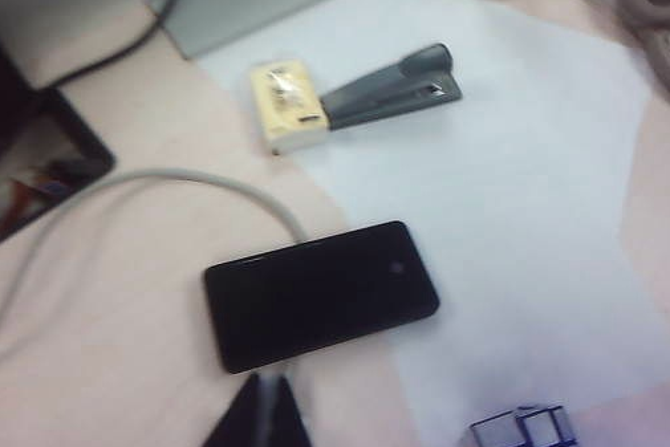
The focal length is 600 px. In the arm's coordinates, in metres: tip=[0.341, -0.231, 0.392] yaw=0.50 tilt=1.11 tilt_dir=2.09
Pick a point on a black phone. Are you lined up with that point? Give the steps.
Black phone: at (307, 296)
Going straight down, the gripper lands: below the picture
Error right in the picture ≈ -0.017 m
Error up in the picture ≈ 0.142 m
Picture right, in the arm's axes = (cos(yaw), sin(yaw)) = (cos(0.50), sin(0.50)) = (0.878, 0.479)
Picture up, in the arm's axes = (-sin(yaw), cos(yaw)) = (-0.479, 0.878)
Move = error right × picture right + error up × picture up = -0.017 × (0.878, 0.479) + 0.142 × (-0.479, 0.878) = (-0.083, 0.117) m
New position = tip + move = (0.341, -0.231) + (-0.083, 0.117) = (0.258, -0.114) m
Distance to move = √((-0.083)² + 0.117²) = 0.143 m
Lined up (within 0.02 m)? 0.143 ≥ 0.02, so no
